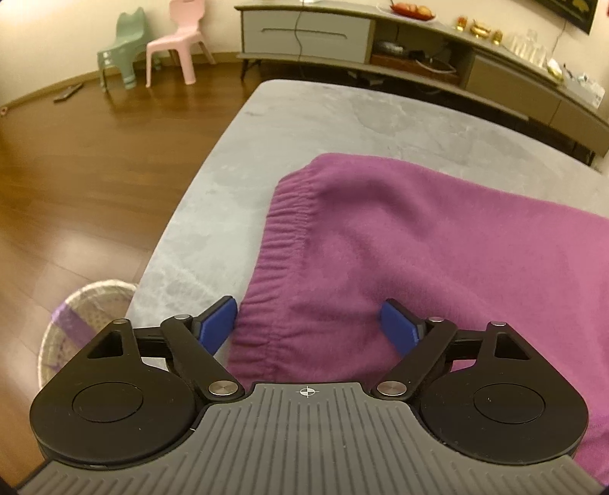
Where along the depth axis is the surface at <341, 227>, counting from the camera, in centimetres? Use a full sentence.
The distance from the camera to the surface at <341, 227> is 18.4 centimetres.
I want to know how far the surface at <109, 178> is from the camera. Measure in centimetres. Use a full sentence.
Relative to the camera, the surface at <109, 178> sits at a depth of 90.7 centimetres.
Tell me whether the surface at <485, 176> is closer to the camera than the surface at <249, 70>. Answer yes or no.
Yes
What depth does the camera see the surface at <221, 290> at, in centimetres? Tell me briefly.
The surface at <221, 290> sits 17.3 centimetres from the camera.
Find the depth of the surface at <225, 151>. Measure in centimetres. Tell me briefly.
The scene depth at the surface at <225, 151> is 25.4 centimetres.
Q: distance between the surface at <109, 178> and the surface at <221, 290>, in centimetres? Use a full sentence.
The real-world distance between the surface at <109, 178> and the surface at <221, 290> is approximately 106.1 centimetres.
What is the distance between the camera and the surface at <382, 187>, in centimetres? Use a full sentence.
From the lens, the surface at <382, 187> is about 18.7 centimetres away.
